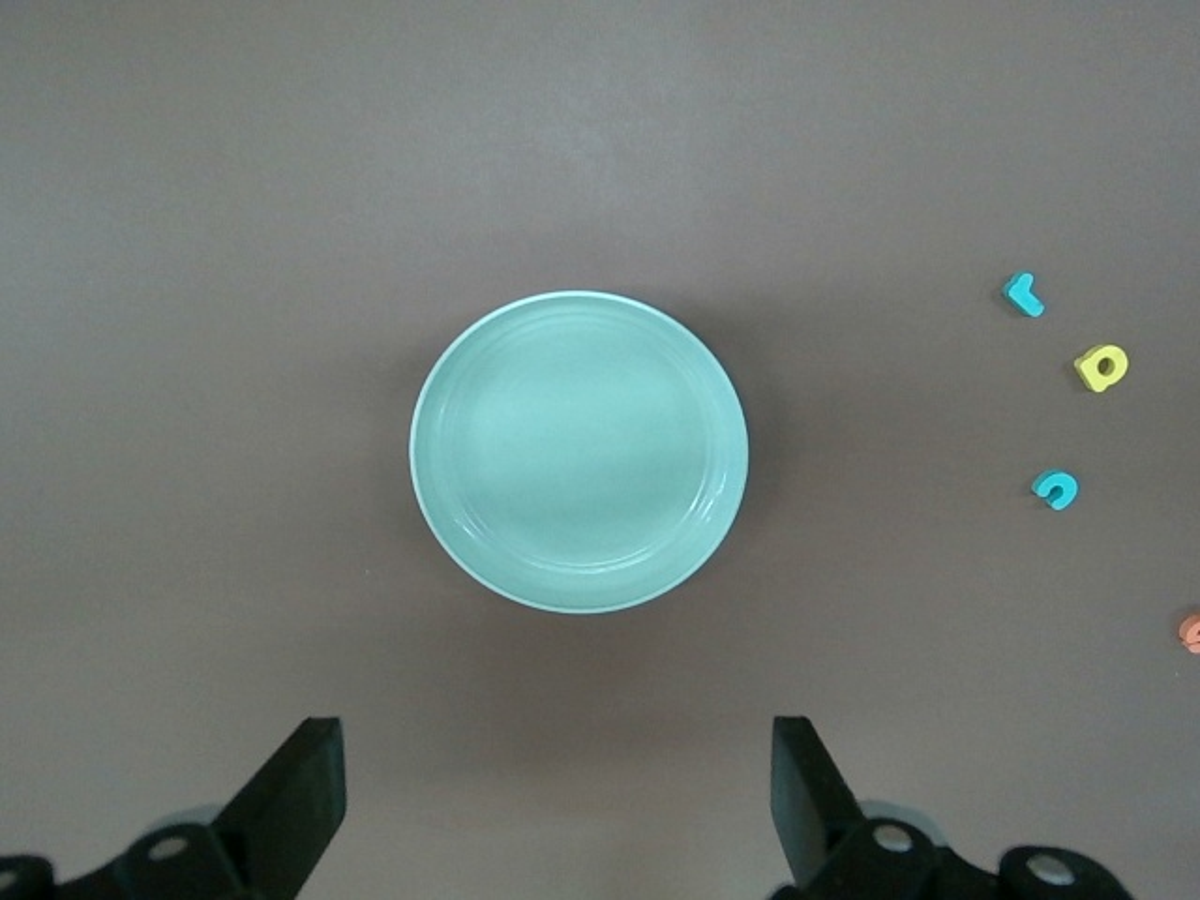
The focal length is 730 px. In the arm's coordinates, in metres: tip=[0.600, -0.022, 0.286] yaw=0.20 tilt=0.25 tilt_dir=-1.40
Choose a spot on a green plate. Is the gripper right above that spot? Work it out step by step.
Green plate: at (576, 449)
Going straight down, the gripper lands at: (591, 405)
Offset right in the picture ≈ -0.009 m
Offset up in the picture ≈ -0.027 m
Picture right, in the arm's axes = (cos(yaw), sin(yaw)) = (cos(0.20), sin(0.20)) = (0.980, 0.199)
Picture up, in the arm's axes = (-sin(yaw), cos(yaw)) = (-0.199, 0.980)
Move = offset right × picture right + offset up × picture up = -0.009 × (0.980, 0.199) + (-0.027) × (-0.199, 0.980) = (-0.003, -0.028) m
New position = tip + move = (0.600, -0.022) + (-0.003, -0.028) = (0.597, -0.050) m
Length of the move = √((-0.003)² + (-0.028)²) = 0.028 m
Lined up (within 0.02 m)? 0.028 ≥ 0.02, so no
